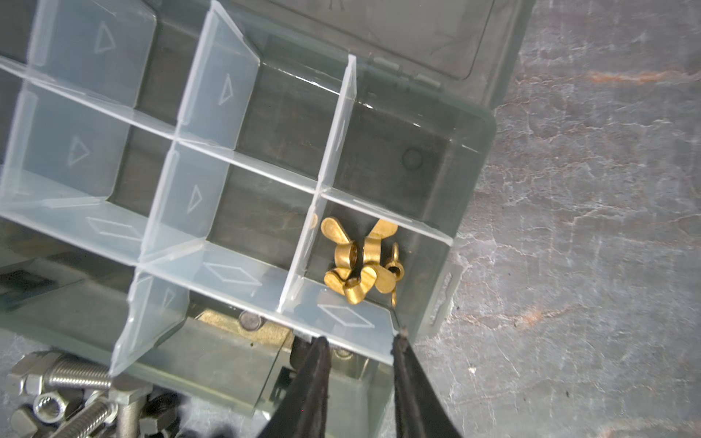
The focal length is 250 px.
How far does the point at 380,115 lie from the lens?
172 millimetres

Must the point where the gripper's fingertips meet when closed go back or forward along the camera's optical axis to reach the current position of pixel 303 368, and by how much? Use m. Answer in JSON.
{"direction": "back", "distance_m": 0.019}

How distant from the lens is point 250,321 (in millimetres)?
185

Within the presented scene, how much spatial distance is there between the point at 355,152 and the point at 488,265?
0.126 meters

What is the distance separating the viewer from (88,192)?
0.160 m

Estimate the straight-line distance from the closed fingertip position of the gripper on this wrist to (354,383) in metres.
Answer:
0.119

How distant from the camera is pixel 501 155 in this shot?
0.589 ft

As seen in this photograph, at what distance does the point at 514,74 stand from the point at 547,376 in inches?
8.53

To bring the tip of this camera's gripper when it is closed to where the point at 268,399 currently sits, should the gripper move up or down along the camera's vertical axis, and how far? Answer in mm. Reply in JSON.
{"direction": "down", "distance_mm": 56}

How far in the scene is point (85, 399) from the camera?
19.3cm

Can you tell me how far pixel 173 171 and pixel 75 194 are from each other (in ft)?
0.288

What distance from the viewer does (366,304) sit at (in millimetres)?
177

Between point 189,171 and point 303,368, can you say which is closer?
point 303,368

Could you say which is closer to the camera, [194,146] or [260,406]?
[194,146]

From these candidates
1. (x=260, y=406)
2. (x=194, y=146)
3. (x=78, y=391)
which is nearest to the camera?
(x=194, y=146)

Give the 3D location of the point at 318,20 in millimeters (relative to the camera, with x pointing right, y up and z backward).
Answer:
(-28, 120, -167)

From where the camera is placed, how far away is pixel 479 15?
168 millimetres

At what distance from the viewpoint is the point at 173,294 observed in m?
0.160

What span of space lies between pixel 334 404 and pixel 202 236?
0.139m

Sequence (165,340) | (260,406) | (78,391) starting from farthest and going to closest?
(78,391)
(165,340)
(260,406)

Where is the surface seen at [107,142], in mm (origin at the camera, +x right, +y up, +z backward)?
(-164, 41, -161)

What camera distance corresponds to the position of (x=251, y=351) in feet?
0.600

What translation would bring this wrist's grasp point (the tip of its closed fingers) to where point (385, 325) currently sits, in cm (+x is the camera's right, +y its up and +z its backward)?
(1.7, -1.8, -6.5)

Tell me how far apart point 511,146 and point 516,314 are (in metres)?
0.119

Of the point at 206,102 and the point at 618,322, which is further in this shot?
the point at 618,322

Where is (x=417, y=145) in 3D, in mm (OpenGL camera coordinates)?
(41, 43, -175)

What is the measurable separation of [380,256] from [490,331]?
102mm
